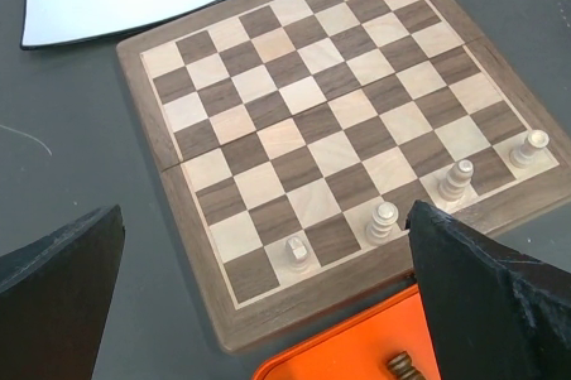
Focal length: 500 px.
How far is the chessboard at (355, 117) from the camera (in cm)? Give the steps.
Physical span ≈ 28.7 cm
Endpoints: (168, 200), (499, 55)
Span in the image = √((499 - 168)² + (200 - 55)²) = 361 px
Distance from the camera = focal length · physical span / span in the image = 500 · 28.7 / 361 = 39.8 cm
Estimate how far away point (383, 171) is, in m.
0.363
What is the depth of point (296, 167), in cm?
37.1
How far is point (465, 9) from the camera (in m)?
0.452
